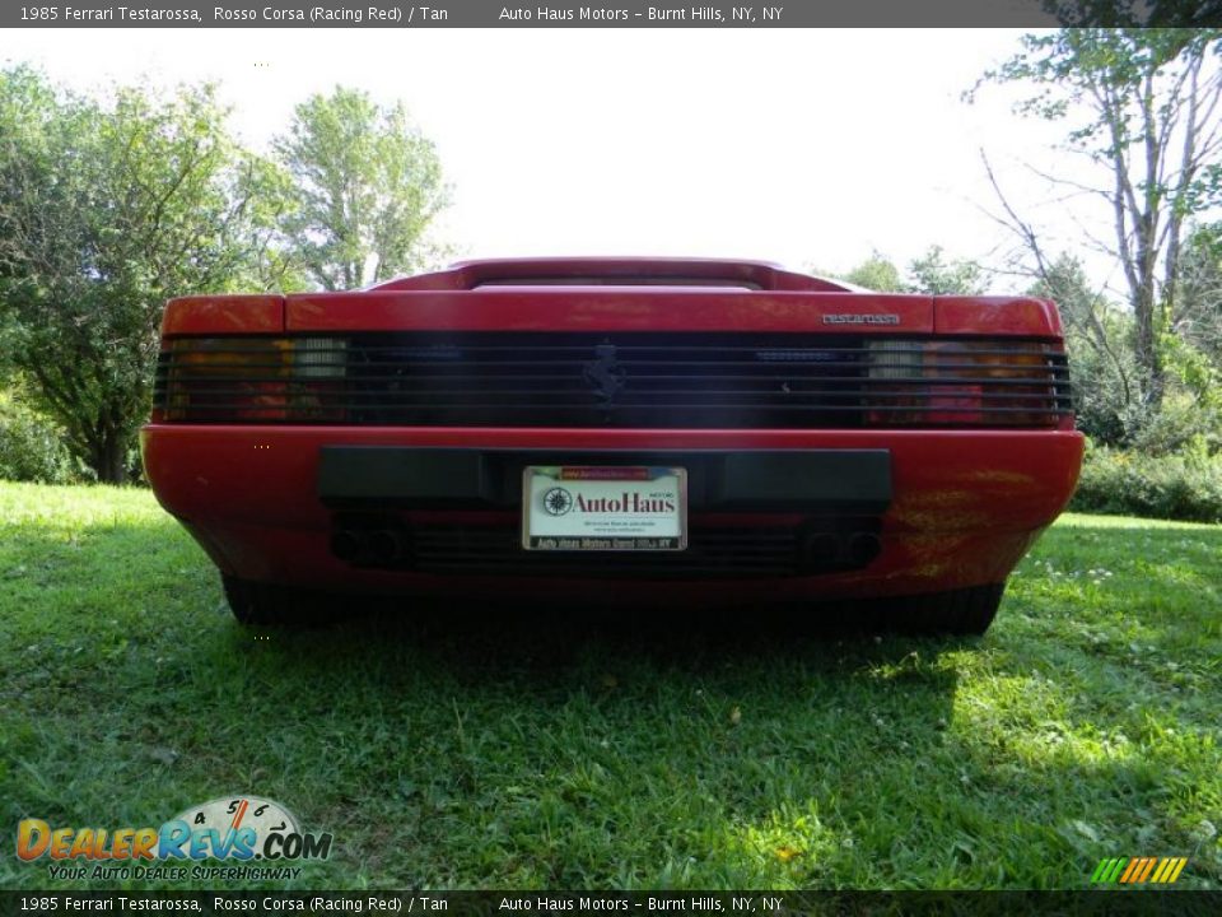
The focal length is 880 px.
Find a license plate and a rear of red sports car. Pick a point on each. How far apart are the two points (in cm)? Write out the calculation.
License plate: at (603, 508), depth ≈ 178.6 cm
Rear of red sports car: at (614, 437), depth ≈ 175.4 cm
Offset across the image ≈ 14.6 cm
Depth offset = 178.6 - 175.4 = 3.2 cm
Total distance = √(offset across the image² + depth offset²) = √(14.6² + 3.2²) = 14.9 cm
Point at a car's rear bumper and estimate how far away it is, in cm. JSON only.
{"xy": [733, 507], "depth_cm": 175.4}
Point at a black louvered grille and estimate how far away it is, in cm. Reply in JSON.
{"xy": [612, 377], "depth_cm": 179.6}
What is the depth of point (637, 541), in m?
1.78
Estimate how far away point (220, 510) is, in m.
1.88
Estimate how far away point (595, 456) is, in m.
1.76
